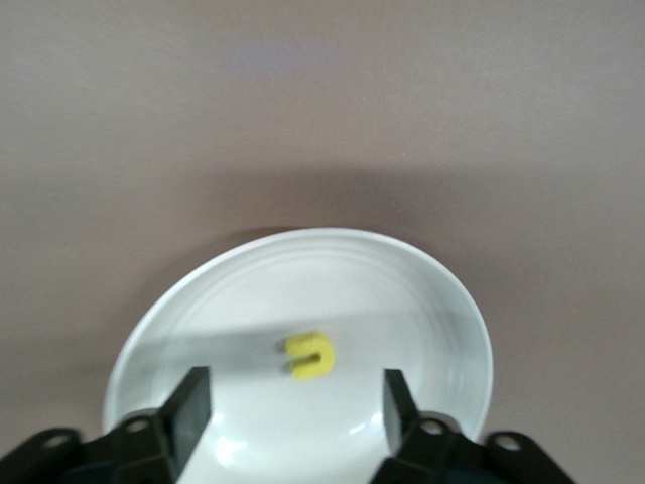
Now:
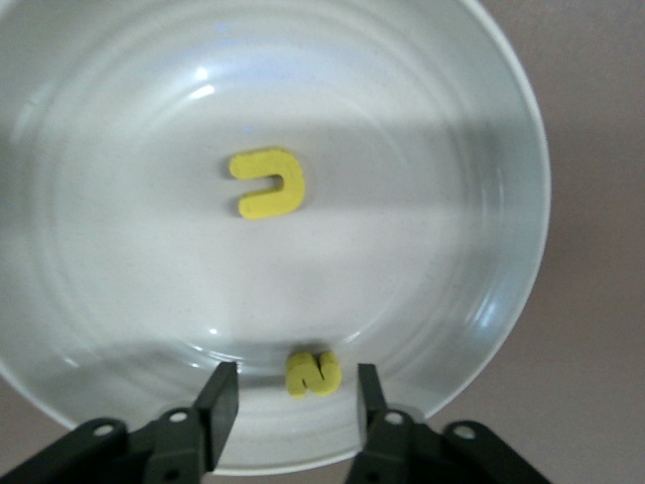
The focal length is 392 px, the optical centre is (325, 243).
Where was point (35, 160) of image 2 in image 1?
[164, 356]
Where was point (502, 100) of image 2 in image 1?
[460, 306]
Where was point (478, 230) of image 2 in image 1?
[450, 377]
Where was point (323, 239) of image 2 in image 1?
[345, 387]
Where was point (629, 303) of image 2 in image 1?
[562, 411]
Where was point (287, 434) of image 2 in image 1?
out of view
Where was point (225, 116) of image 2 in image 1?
[284, 317]
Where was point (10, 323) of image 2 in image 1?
hidden
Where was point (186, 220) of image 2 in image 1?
[254, 381]
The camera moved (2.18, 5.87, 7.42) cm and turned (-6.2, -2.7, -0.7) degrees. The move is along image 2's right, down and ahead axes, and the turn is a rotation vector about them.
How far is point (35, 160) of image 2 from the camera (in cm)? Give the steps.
Match in image 1: (164, 356)
Lens distortion: small
With the camera's turn undone = (164, 356) rotated by (6.2, 2.7, 0.7) degrees = (188, 308)
Disparity in x = 188 − 35 = 153 px
Pixels from centre = 188 − 325 = -137 px
Depth = (focal length × move right − pixels from centre × move ahead) ÷ disparity = (392 × 2.18 − (-137) × 7.42) ÷ 153 = (854.56 − (-1016.54)) ÷ 153 = 1871.1 ÷ 153 = 12.2 cm
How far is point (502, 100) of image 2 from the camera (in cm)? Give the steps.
Match in image 1: (460, 306)
Lens distortion: small
With the camera's turn undone = (460, 306) rotated by (6.2, 2.7, 0.7) degrees = (479, 266)
Disparity in y = 266 − 100 = 166 px
Pixels from centre = 266 − 243 = 23 px
Depth = (focal length × move down − pixels from centre × move ahead) ÷ disparity = (392 × 5.87 − 23 × 7.42) ÷ 166 = (2301.04 − 170.66) ÷ 166 = 2130.38 ÷ 166 = 12.8 cm
